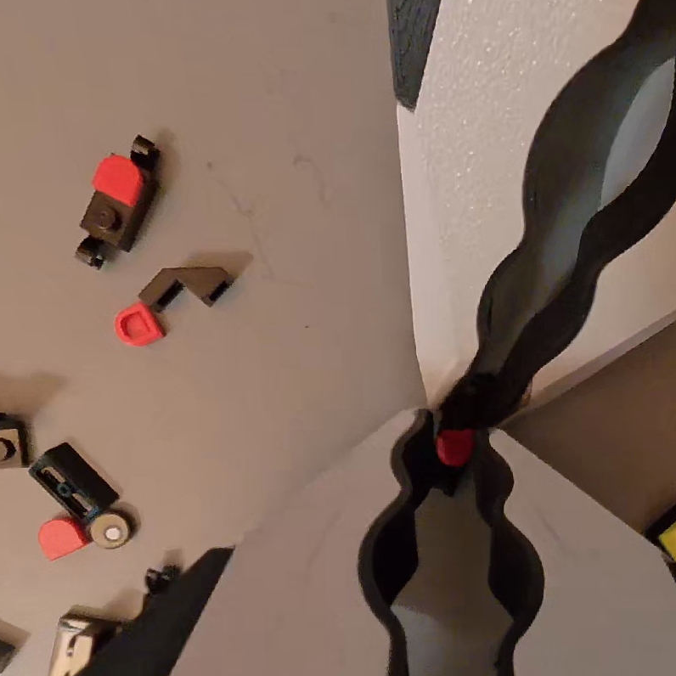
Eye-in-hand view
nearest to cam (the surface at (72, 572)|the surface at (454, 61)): the surface at (454, 61)
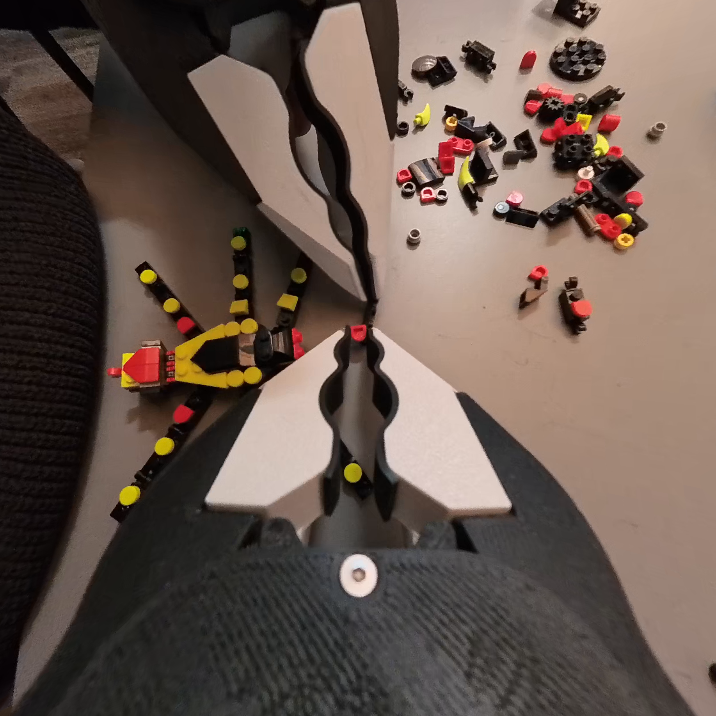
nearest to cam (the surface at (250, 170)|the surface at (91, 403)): the surface at (250, 170)
